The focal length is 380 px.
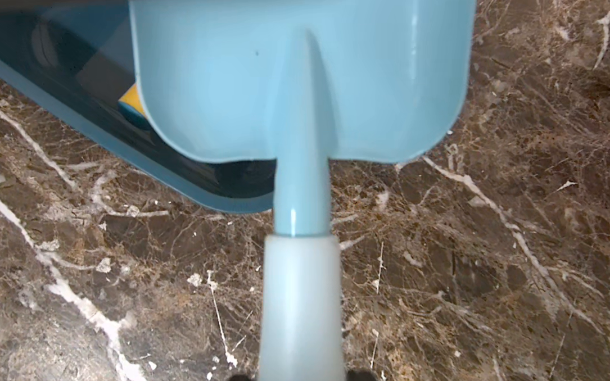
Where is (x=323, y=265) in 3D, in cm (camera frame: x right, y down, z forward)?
(0.4, 1.5, 8.1)

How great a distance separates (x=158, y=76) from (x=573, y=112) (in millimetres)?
352

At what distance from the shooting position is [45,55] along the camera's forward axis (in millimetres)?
270

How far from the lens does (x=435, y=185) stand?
297 millimetres

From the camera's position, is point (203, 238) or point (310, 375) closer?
point (310, 375)

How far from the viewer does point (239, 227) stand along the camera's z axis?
0.277 m

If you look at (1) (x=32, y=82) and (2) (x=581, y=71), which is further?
(2) (x=581, y=71)

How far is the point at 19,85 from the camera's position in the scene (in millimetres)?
207

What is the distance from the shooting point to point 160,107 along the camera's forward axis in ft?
0.272

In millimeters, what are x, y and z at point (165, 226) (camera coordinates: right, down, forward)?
(-101, 24, 273)

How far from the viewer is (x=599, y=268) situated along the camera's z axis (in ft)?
0.976

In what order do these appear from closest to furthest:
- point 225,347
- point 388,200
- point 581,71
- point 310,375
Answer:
point 310,375 → point 225,347 → point 388,200 → point 581,71

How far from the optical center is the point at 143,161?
20.6cm

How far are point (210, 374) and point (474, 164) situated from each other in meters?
0.245

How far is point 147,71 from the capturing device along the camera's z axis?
0.265 feet

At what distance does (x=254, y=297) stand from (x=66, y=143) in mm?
175

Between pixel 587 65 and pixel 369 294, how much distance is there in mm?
267

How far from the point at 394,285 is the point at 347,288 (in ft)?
0.115

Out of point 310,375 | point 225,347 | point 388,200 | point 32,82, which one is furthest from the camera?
point 388,200

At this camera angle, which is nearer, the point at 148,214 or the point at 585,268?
the point at 148,214

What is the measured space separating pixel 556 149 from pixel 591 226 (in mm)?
62

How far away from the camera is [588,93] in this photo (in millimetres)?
322

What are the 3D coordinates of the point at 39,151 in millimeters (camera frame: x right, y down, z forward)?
(-194, -27, 273)
